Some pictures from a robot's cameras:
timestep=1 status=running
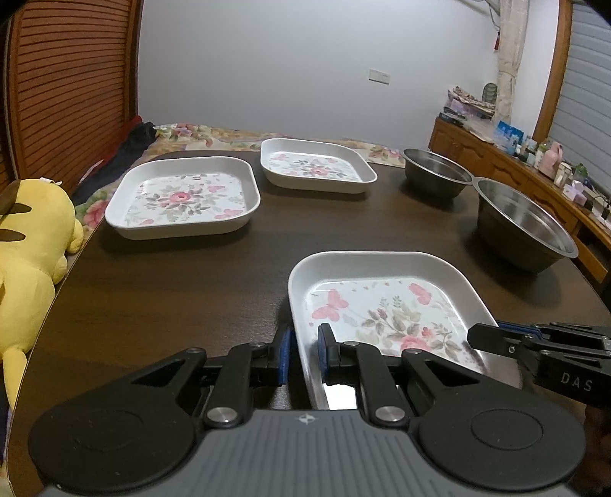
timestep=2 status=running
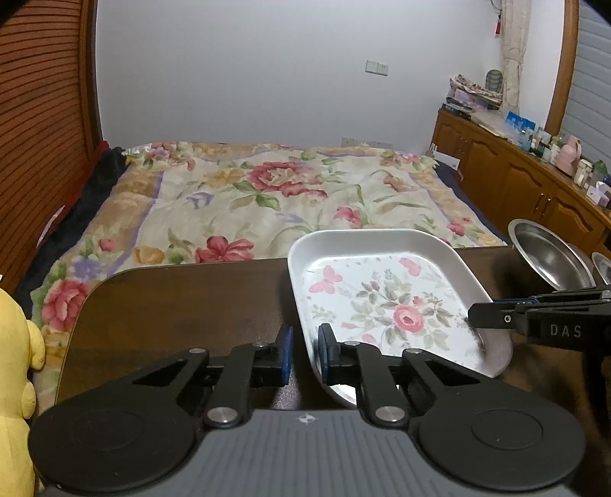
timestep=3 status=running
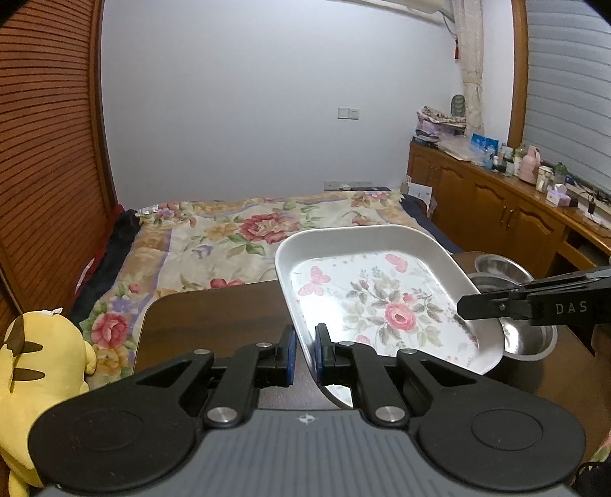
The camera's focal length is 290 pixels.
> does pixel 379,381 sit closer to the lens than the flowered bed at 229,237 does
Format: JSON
{"value": true}
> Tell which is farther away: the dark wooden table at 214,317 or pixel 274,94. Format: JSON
{"value": "pixel 274,94"}
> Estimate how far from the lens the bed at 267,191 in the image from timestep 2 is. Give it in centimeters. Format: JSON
{"value_cm": 83.7}
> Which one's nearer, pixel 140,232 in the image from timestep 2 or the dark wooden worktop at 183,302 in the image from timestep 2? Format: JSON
{"value": "dark wooden worktop at 183,302 in the image from timestep 2"}
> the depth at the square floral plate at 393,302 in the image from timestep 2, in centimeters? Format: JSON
{"value_cm": 19.8}
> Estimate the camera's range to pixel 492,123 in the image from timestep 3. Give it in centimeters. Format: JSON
{"value_cm": 157.1}
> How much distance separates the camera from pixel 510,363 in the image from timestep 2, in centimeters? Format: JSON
{"value_cm": 16.0}
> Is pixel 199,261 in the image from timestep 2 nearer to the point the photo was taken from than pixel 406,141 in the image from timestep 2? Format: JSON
{"value": true}
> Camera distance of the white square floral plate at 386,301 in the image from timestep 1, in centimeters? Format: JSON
{"value_cm": 19.0}
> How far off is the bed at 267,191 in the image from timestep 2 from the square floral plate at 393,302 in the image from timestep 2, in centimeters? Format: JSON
{"value_cm": 71.1}
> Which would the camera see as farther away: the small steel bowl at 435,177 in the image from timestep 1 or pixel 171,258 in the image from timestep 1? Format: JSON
{"value": "small steel bowl at 435,177 in the image from timestep 1"}
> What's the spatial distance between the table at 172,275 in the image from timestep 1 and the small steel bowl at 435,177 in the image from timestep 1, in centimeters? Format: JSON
{"value_cm": 32.4}
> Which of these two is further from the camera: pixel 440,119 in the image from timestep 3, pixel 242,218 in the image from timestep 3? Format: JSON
{"value": "pixel 440,119 in the image from timestep 3"}
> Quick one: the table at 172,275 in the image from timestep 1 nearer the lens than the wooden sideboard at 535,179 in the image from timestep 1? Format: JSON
{"value": true}
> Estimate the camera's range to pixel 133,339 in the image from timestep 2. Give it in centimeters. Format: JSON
{"value_cm": 14.7}
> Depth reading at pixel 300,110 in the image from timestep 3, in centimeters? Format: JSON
{"value_cm": 179.8}
